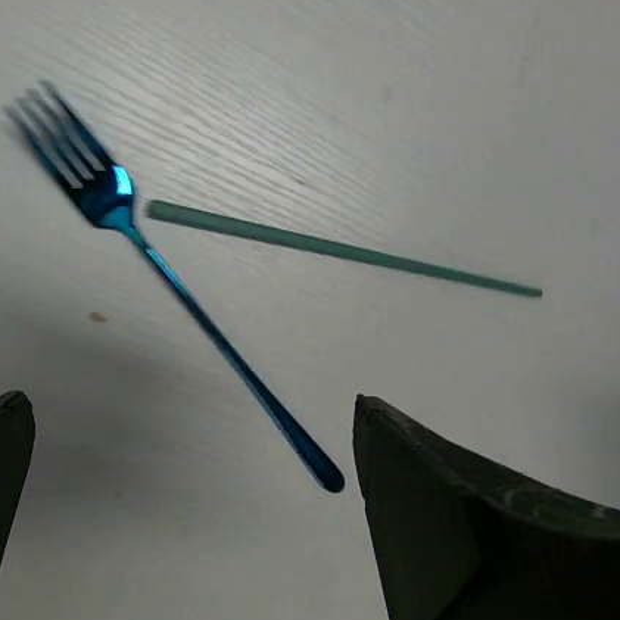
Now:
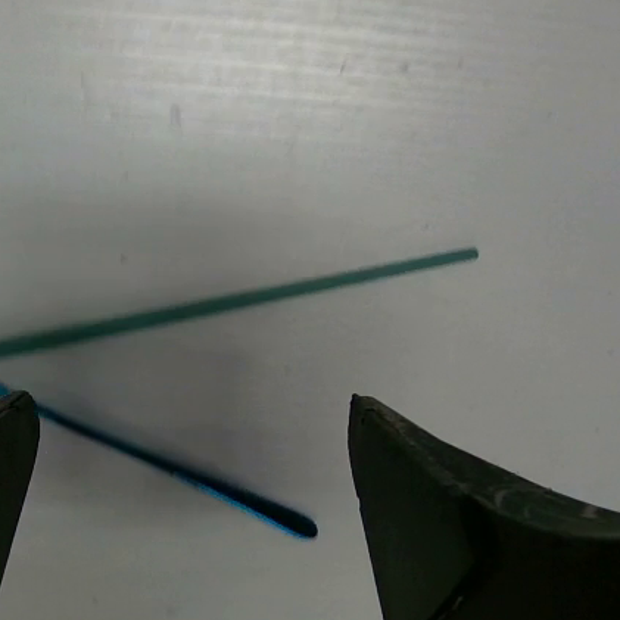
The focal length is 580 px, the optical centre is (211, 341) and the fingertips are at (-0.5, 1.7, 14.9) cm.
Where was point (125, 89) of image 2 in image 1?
[353, 60]
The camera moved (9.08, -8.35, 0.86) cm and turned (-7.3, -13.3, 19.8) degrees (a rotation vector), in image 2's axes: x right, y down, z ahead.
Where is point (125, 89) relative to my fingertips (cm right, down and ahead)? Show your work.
In image 1: (353, 60)
Lens distortion: small
With the camera's turn undone = (353, 60) rotated by (7.3, 13.3, -19.8) degrees = (384, -124)
Disparity in x = 384 - 125 = 259 px
Pixels from centre = 384 - 211 = 173 px
Depth = (focal length * move right - pixels from centre * move ahead) / disparity = (580 * 9.08 - 173 * 0.86) / 259 = (5266.4 - 148.78) / 259 = 5117.62 / 259 = 19.8 cm
Right of the camera = (x - centre x) * depth / focal length = (125 - 211) * 19.8 / 580 = -2.9 cm
Down from the camera = (y - centre y) * depth / focal length = (89 - 341) * 19.8 / 580 = -8.6 cm
Offset = (right, down, depth) - fingertips = (-2.9, -8.6, 19.8) - (-0.5, 1.7, 14.9) = (-2.4, -10.3, 4.9) cm
Is that point where the fingertips would close? no
